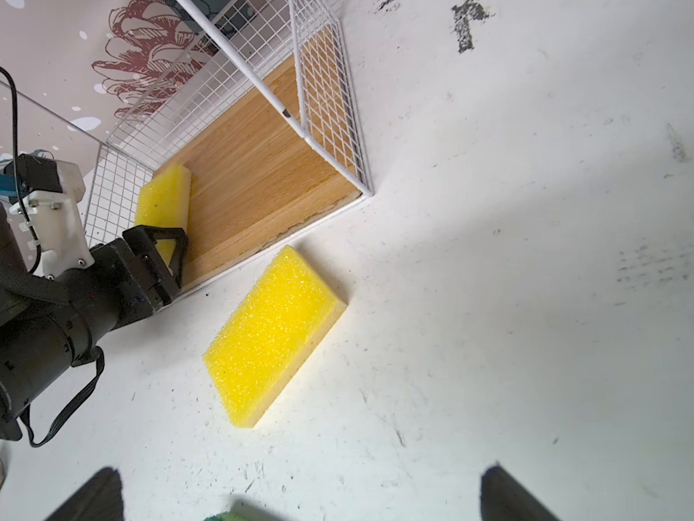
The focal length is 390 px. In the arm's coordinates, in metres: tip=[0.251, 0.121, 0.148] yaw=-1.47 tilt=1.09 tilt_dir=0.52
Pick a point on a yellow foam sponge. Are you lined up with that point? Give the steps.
Yellow foam sponge: pixel (289, 309)
Going straight down, the gripper lands at: (471, 482)
Offset right in the picture ≈ -0.097 m
Offset up in the picture ≈ 0.102 m
Picture right, in the arm's axes = (cos(yaw), sin(yaw)) = (cos(-1.47), sin(-1.47)) = (0.101, -0.995)
Picture up, in the arm's axes = (-sin(yaw), cos(yaw)) = (0.995, 0.101)
Move = offset right · picture right + offset up · picture up = -0.097 · (0.101, -0.995) + 0.102 · (0.995, 0.101) = (0.092, 0.107) m
Goal = tip + move = (0.251, 0.121) + (0.092, 0.107) = (0.343, 0.228) m
Distance to move = √(0.092² + 0.107²) = 0.141 m
Lined up (within 0.02 m)? 0.141 ≥ 0.02, so no
